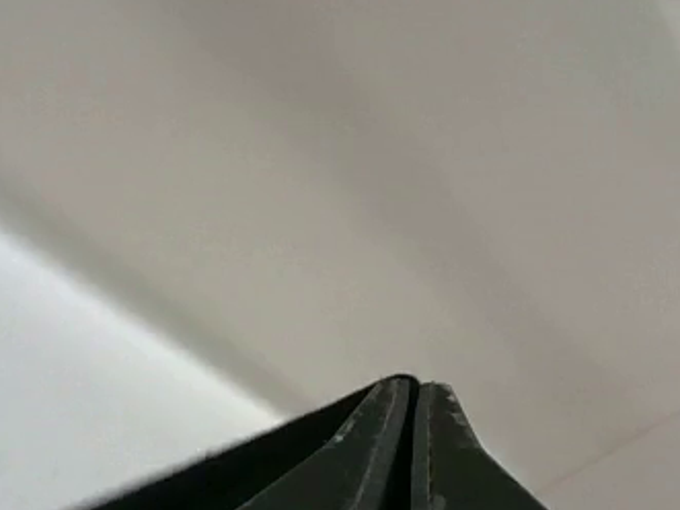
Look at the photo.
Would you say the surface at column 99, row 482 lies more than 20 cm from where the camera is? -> Yep.
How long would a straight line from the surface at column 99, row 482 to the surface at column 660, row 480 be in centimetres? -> ~72.2 cm.
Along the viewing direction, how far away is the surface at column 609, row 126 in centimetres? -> ~71.1 cm.
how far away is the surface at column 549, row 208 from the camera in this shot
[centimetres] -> ~76.6 cm.
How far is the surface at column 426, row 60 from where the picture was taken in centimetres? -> ~65.4 cm.
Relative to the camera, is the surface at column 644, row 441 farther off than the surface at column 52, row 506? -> Yep.
